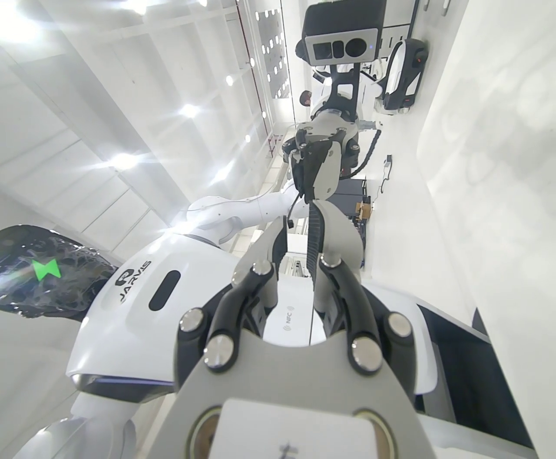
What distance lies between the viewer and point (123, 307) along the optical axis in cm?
31.2

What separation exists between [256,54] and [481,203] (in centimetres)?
765.3

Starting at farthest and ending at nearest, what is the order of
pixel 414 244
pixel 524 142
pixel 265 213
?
1. pixel 414 244
2. pixel 265 213
3. pixel 524 142

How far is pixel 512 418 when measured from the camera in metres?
0.382

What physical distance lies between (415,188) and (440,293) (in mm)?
1178

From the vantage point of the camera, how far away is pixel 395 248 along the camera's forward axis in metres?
2.867

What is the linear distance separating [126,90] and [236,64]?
3.219m

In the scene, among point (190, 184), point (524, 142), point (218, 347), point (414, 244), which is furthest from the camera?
point (190, 184)

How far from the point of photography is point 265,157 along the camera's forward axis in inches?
281.90

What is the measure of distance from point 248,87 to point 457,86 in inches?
275.73

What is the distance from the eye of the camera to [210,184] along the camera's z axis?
5.273 m

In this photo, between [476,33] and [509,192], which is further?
[476,33]

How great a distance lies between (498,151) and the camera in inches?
9.48

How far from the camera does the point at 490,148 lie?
25.5 centimetres

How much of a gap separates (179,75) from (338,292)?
573.4cm

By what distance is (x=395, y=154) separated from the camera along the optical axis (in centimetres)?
317.4

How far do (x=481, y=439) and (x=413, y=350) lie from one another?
0.501 metres

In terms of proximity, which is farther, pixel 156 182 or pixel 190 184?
pixel 190 184

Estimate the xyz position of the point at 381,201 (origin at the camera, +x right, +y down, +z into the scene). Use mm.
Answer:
(1763, -280, 3939)

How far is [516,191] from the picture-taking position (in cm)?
21.3

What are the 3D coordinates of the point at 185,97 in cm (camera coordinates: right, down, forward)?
(-247.9, -267.3, 439.6)

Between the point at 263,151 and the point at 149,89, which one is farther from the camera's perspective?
the point at 263,151

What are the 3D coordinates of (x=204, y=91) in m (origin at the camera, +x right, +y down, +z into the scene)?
(-2.225, -3.038, 4.781)
